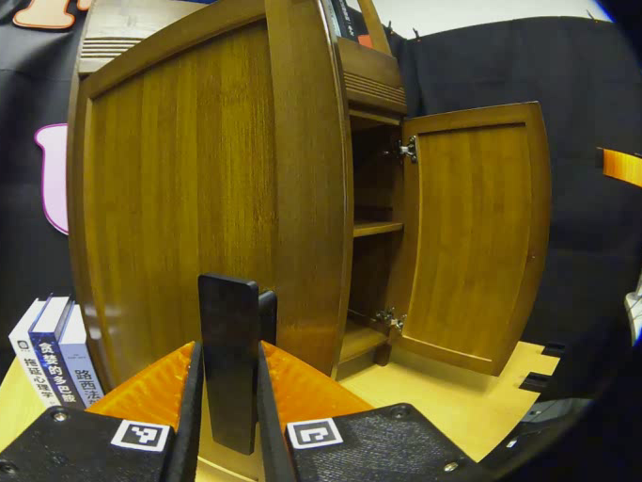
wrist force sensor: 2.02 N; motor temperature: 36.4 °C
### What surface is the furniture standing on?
It is standing on a pale yellow surface.

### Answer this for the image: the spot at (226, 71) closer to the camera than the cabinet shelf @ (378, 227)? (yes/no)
Yes

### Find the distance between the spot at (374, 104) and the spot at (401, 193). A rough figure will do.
It comes to 8 inches.

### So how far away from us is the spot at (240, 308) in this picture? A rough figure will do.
It's 4 inches away.

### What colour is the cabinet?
Golden brown

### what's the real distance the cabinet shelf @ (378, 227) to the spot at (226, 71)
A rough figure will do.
Around 17 inches, point to point.

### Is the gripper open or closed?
The gripper looks closed, or nearly so.

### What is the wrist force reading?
The wrist force sensor reads 2.02 N.

